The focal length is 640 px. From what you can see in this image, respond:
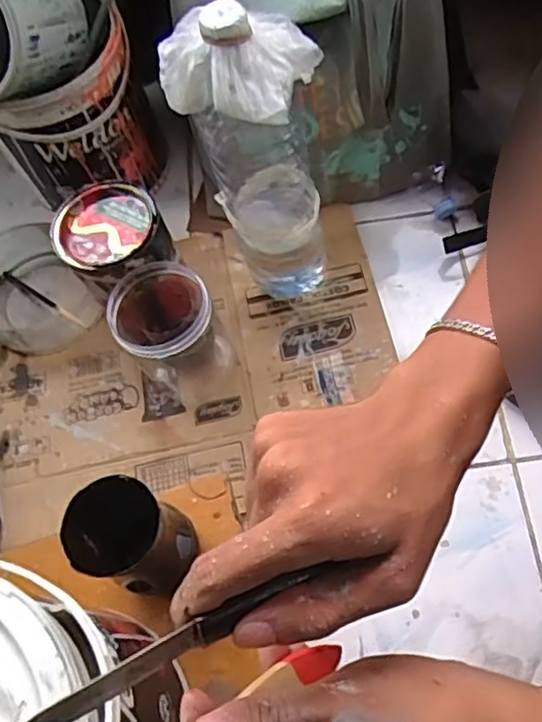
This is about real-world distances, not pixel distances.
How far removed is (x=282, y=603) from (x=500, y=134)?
0.590 meters

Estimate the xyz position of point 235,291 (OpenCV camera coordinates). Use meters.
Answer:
(-0.037, -0.078, 0.716)

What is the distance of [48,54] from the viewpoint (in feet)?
2.029

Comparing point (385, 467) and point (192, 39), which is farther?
point (192, 39)

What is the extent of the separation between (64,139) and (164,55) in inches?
10.96

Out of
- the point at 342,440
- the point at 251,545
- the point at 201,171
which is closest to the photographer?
the point at 251,545

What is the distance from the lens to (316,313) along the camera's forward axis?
68.5cm

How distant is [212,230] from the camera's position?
2.495 ft

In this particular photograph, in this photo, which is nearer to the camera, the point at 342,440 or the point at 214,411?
the point at 342,440

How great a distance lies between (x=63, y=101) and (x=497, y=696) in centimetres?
62.5

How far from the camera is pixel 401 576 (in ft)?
0.798

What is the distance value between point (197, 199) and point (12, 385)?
0.976 feet

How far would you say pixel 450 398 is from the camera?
27.8 cm

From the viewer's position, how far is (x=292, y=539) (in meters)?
0.228

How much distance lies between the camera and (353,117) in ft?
2.026

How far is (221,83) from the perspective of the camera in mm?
439

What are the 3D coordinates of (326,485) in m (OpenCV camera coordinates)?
(0.021, 0.046, 0.238)

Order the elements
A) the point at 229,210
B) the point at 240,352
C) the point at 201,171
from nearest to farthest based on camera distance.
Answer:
the point at 229,210 → the point at 240,352 → the point at 201,171

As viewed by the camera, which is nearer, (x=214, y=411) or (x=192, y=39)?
(x=192, y=39)

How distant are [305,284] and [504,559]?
1.112 feet

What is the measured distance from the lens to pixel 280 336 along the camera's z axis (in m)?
0.682

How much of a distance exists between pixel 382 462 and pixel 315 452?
0.028 metres

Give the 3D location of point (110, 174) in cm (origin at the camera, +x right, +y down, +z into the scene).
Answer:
(-17.7, -21.0, 74.1)
